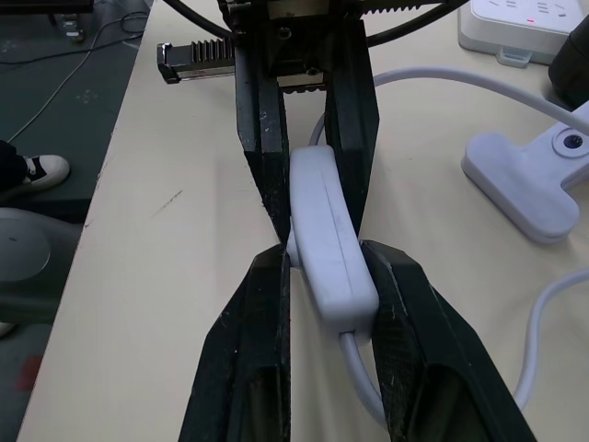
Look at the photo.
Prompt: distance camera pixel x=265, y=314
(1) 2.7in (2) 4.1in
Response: 1

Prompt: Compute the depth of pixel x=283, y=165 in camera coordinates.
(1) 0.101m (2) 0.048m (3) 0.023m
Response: 1

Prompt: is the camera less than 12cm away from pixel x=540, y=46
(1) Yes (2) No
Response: 2

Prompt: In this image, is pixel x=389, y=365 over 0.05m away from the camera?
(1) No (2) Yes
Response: 2

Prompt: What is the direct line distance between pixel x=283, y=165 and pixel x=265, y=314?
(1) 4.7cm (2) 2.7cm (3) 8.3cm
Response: 1

